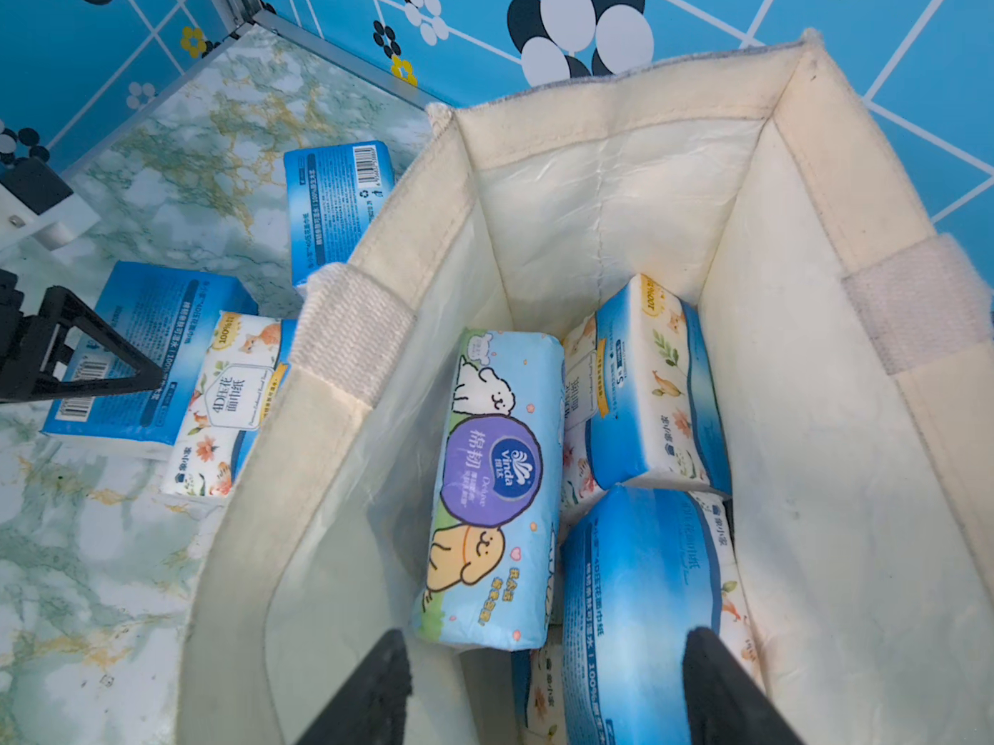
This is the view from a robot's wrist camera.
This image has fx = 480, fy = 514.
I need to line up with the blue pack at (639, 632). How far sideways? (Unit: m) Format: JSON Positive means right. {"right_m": 0.041}
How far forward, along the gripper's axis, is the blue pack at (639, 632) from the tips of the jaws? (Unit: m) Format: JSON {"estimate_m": 0.068}
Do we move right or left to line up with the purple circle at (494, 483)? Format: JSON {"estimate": "left"}
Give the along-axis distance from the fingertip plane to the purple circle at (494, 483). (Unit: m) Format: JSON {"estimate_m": 0.086}
